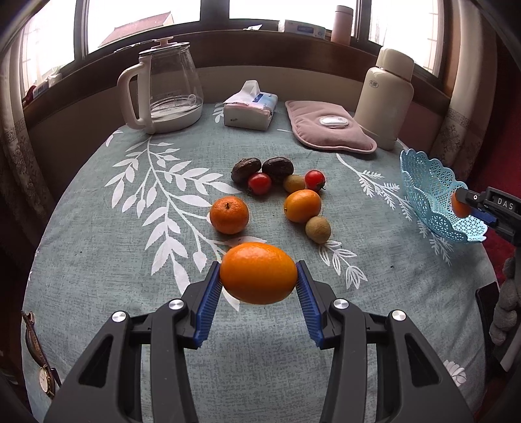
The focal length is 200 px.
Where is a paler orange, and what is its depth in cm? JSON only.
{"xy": [259, 272], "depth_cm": 9.7}
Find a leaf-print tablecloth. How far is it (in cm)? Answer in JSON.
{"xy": [97, 260], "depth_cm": 16.5}
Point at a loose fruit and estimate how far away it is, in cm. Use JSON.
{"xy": [260, 184], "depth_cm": 23.9}
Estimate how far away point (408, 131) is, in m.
0.641
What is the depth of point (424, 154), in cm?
28.2
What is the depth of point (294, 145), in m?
0.328
